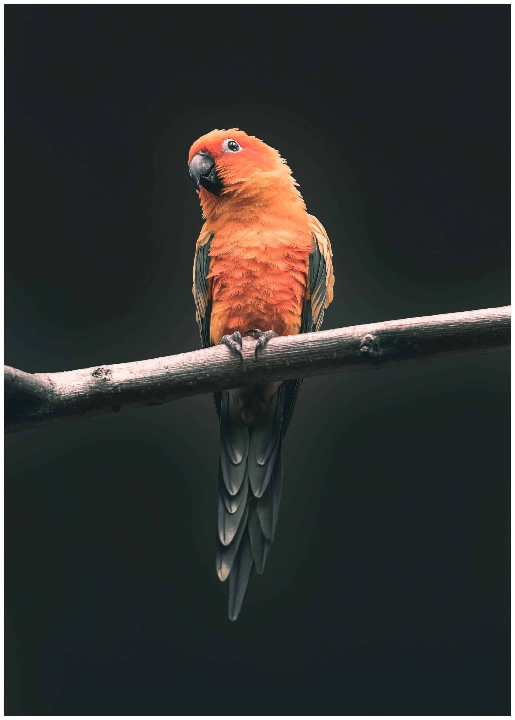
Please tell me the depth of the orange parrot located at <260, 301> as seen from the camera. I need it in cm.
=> About 41 centimeters.
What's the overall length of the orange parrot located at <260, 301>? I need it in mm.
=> About 280 millimeters.
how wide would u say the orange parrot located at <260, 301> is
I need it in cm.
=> About 7 centimeters.
